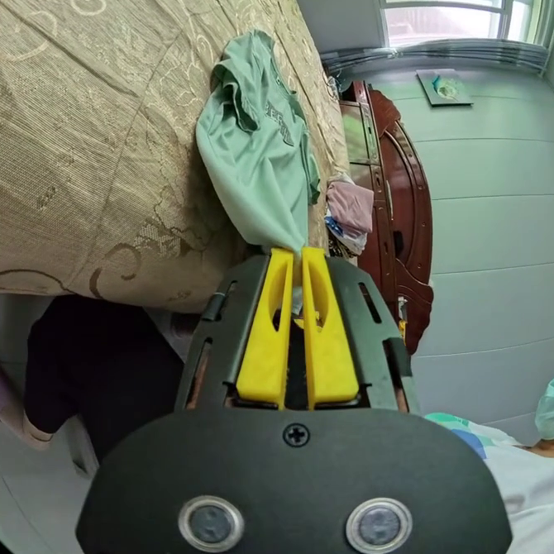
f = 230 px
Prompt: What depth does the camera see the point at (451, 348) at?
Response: 132.4 centimetres

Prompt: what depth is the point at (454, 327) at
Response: 133.0 centimetres

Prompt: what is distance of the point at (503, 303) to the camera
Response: 117.9 centimetres

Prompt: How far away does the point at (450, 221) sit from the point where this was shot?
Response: 140.7 centimetres

